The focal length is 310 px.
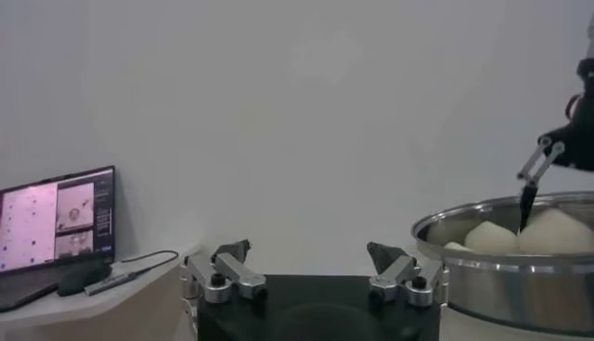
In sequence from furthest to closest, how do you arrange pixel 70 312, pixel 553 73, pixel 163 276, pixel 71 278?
pixel 163 276 > pixel 553 73 > pixel 71 278 > pixel 70 312

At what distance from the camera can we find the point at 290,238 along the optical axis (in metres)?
0.769

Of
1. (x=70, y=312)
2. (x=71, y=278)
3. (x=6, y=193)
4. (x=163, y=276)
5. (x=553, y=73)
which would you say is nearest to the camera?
(x=70, y=312)

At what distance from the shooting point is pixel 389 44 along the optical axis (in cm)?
71.4

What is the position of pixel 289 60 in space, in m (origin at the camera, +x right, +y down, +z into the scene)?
(-0.023, -0.277, 0.760)

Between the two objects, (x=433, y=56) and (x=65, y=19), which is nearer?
(x=433, y=56)

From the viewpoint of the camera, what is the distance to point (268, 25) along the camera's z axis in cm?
76.7

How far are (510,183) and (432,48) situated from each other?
0.351 metres

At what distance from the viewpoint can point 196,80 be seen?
808 mm

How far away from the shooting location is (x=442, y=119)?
2.288ft

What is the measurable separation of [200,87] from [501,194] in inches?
30.45

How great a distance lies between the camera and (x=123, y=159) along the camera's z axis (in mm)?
849

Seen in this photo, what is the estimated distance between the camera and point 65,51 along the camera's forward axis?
0.882 meters

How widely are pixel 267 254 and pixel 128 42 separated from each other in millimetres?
698

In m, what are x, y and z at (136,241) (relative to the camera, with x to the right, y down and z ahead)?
(-0.446, 0.192, 0.840)

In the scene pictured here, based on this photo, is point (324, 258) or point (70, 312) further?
point (324, 258)

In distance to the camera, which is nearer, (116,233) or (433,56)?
(433,56)

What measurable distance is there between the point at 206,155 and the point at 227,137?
75mm

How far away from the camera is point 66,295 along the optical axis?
0.551m

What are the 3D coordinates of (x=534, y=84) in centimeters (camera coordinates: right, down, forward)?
(51.4, -19.0, 65.9)

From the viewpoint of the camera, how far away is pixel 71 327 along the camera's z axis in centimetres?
87.2

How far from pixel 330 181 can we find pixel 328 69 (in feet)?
0.889

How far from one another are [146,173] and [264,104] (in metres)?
0.381
